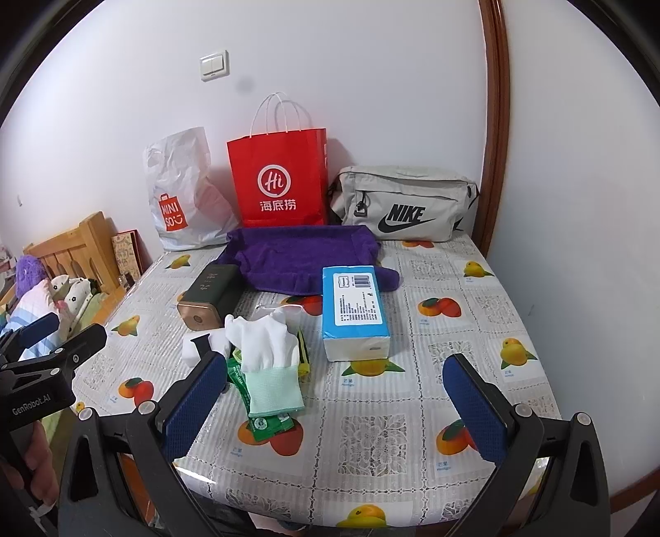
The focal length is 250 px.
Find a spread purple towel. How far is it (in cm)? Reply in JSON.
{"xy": [305, 256], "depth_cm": 57.6}
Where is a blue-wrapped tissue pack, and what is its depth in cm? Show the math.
Pixel: (355, 314)
Opposite edges: (321, 314), (384, 312)
Span in pixels = sqrt((384 - 321)**2 + (314 - 312)**2) = 63 px
Physical span ~ 8.8 cm
Distance from the camera = focal length * physical span / span in pixels = 250 * 8.8 / 63 = 34.9 cm
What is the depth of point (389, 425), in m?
0.270
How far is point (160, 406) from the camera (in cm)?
6.4
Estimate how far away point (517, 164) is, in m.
0.509
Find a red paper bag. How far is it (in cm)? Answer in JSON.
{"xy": [281, 182], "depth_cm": 57.9}
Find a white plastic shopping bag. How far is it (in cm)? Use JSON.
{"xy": [182, 194], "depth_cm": 51.5}
